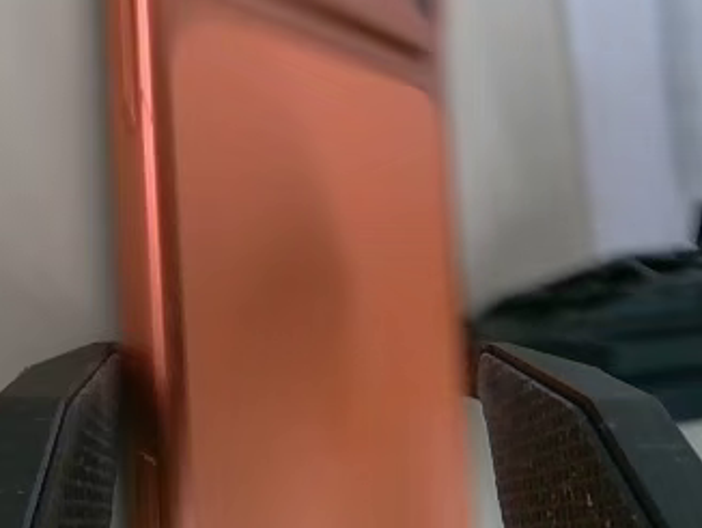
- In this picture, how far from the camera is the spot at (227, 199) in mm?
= 108
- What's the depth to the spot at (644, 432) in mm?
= 77
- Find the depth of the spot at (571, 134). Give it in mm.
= 220
